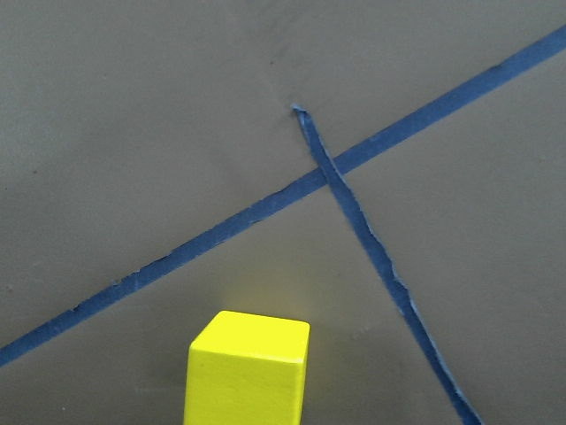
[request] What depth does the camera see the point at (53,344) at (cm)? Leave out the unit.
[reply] 23.8
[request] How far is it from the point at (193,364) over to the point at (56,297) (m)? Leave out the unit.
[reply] 0.109
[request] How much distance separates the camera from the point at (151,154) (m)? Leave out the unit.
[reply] 0.220
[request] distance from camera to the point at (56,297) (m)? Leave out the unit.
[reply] 0.235
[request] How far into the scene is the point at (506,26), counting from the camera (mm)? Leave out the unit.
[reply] 195
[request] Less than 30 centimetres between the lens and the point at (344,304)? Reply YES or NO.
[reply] YES
